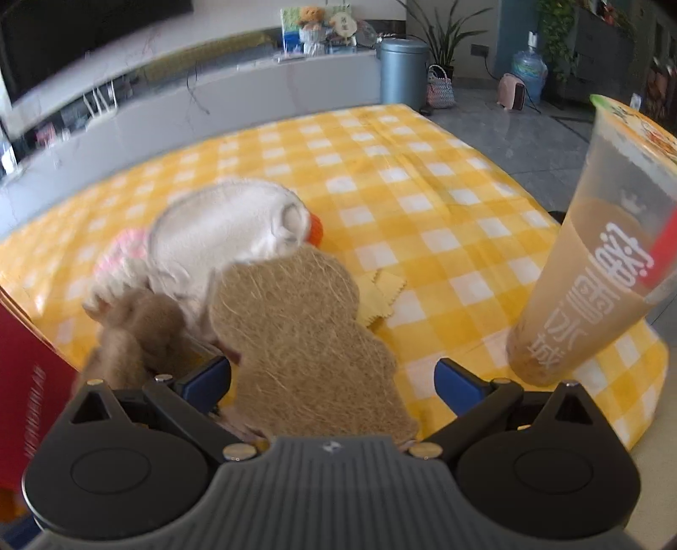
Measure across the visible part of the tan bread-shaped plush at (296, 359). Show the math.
Real span ≈ 6.1 cm
Endpoints: (238, 375), (376, 338)
Apparent span = √((376 - 238)² + (375 - 338)²) = 143 px
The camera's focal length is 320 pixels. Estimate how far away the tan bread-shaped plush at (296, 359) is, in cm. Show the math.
Depth = focal length × real span / apparent span = 320 × 6.1 / 143 = 13.7 cm
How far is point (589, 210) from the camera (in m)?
0.093
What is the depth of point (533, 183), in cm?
98.9
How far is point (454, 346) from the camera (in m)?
0.196
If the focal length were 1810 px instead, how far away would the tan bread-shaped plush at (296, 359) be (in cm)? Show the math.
Depth = focal length × real span / apparent span = 1810 × 6.1 / 143 = 77.2 cm
